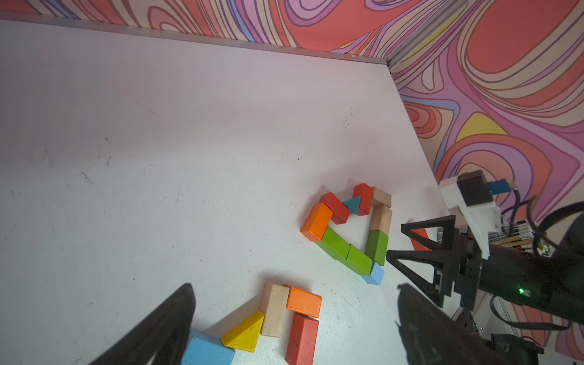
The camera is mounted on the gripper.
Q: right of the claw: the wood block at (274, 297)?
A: no
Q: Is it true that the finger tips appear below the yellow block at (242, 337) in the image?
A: No.
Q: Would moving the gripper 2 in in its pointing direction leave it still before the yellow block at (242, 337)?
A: yes
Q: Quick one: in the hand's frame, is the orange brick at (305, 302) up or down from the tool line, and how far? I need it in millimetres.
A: Shift 211 mm down.
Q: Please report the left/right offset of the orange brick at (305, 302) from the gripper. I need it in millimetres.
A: Approximately 19 mm right.
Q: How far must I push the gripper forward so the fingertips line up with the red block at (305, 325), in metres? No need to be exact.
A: About 0.12 m along the axis.
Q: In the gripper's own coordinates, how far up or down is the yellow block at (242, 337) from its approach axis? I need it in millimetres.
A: Shift 200 mm down.
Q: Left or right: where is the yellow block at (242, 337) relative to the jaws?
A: Hmm, left.
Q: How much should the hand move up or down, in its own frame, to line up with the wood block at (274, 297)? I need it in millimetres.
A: Move 187 mm down.
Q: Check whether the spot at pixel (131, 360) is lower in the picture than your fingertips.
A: Yes.
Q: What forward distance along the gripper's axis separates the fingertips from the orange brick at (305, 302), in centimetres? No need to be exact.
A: 14 cm ahead.
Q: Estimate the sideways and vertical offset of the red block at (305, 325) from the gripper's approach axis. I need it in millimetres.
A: It's 18 mm right and 231 mm down.
